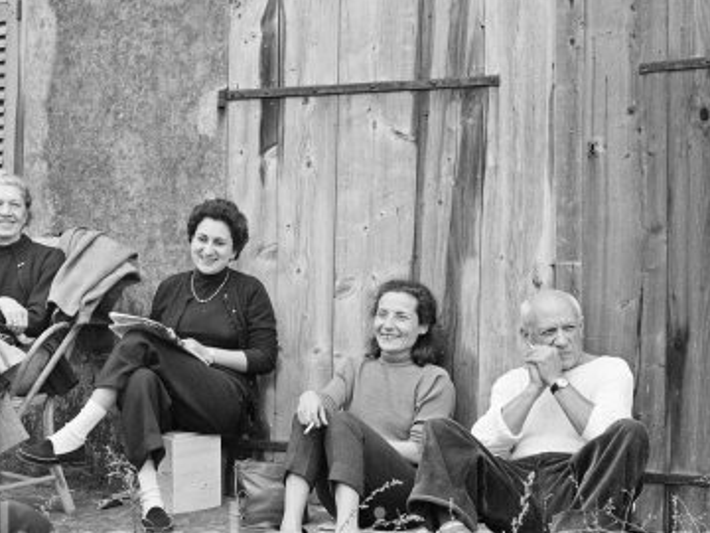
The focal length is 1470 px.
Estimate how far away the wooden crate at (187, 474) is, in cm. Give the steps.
Edges: (190, 433), (190, 514)
Actual size ≈ 32.0 cm
Size in pixels = 514 - 433 = 81 px
Distance from the camera = focal length × actual size / size in pixels = 1470 × 32.0 / 81 = 580.7 cm
